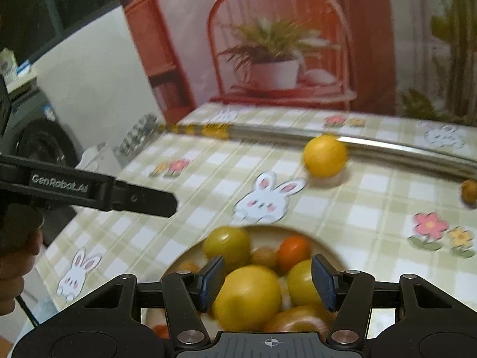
I'm curious how wide the large yellow lemon at (324, 152) is.
A. 5.9 cm B. 24.7 cm C. 2.9 cm D. 12.1 cm
Answer: A. 5.9 cm
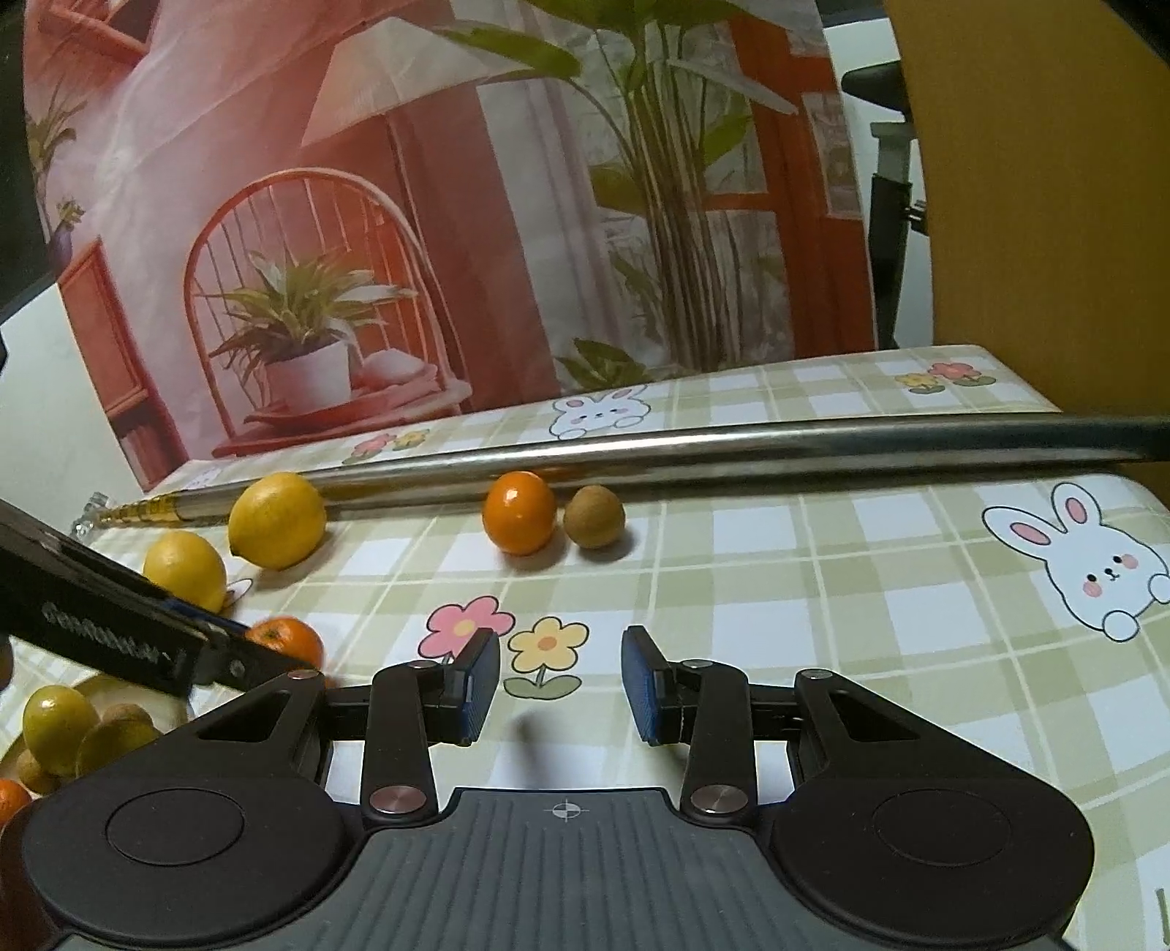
I'm curious how wide the small brown round fruit at (594, 516) is.
A. 5.6 cm B. 2.7 cm
Answer: B. 2.7 cm
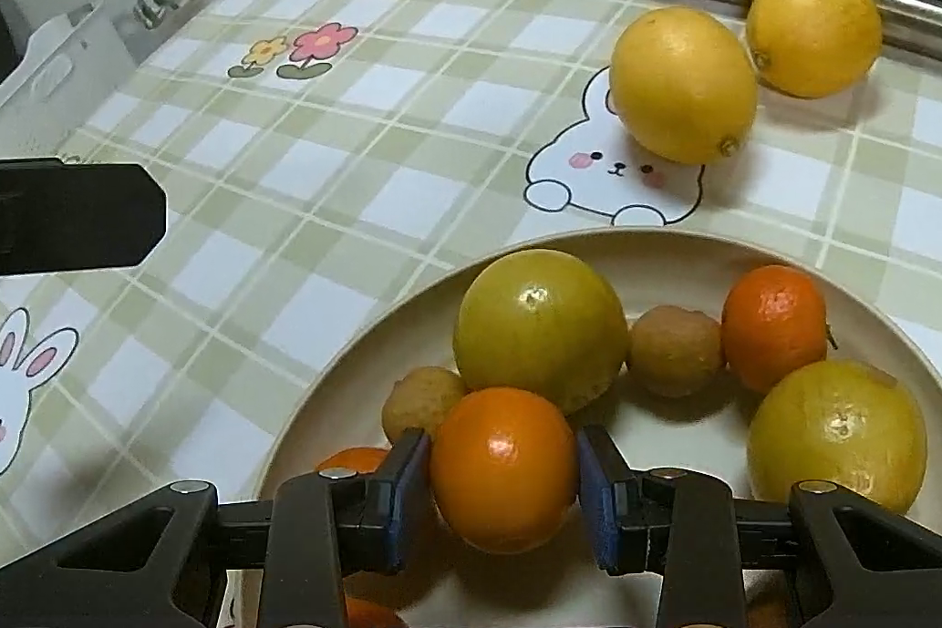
I'm curious how wide the small brown fruit at (674, 360) is.
A. 4.7 cm B. 2.6 cm
Answer: B. 2.6 cm
